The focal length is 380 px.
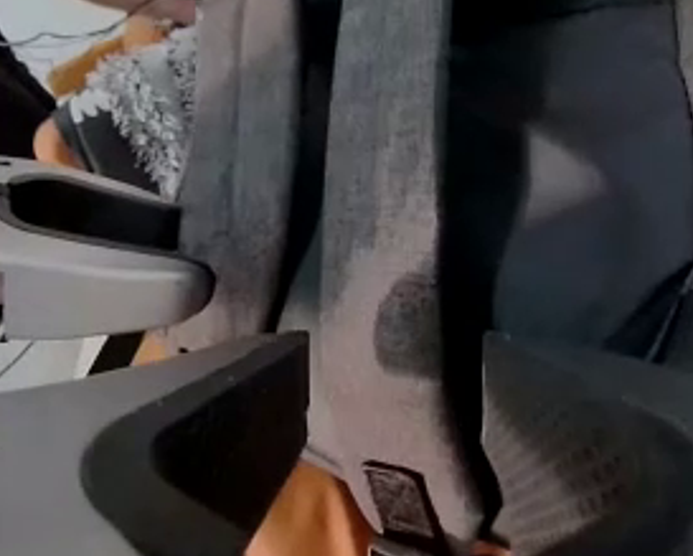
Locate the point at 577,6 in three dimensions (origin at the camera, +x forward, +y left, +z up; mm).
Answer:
(93, -80, 88)

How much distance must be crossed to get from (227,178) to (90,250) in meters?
0.071

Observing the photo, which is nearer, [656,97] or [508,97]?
[656,97]

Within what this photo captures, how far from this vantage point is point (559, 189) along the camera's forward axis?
10.4cm

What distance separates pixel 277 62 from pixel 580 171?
12.9 centimetres

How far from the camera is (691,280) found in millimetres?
89

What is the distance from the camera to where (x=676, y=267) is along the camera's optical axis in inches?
3.55

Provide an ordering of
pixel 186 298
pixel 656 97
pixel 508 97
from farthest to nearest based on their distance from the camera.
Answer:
pixel 186 298, pixel 508 97, pixel 656 97

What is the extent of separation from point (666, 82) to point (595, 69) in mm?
23

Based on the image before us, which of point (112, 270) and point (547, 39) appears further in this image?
point (112, 270)

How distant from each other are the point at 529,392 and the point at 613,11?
0.122m

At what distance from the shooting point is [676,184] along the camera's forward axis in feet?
0.282

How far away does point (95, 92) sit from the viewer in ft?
1.226

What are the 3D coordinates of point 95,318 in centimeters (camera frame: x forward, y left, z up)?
(13.1, 8.9, -1.9)

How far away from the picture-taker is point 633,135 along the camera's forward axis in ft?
0.296

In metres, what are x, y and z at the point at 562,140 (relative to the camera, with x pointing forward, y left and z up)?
(0.101, -0.067, 0.039)

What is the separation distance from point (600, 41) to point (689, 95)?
34 millimetres

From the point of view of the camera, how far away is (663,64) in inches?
3.23

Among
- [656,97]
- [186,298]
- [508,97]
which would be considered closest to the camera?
[656,97]

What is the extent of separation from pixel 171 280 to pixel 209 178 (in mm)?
63

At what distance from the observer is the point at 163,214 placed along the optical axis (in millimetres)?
194

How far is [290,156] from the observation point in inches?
5.97
